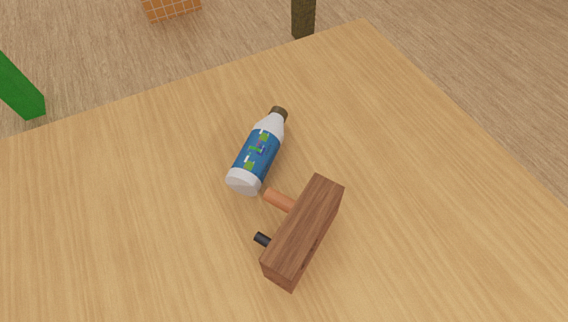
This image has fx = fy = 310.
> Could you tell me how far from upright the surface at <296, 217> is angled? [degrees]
90°
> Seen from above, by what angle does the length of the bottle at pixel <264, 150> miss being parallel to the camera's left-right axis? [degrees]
68°
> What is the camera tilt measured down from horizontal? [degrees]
58°
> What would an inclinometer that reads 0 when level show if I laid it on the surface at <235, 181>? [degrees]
90°
